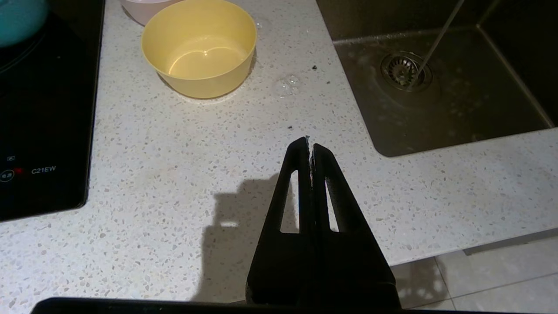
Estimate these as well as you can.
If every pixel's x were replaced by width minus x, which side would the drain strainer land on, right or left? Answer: Left.
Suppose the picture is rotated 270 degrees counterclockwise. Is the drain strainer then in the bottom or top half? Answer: Bottom.
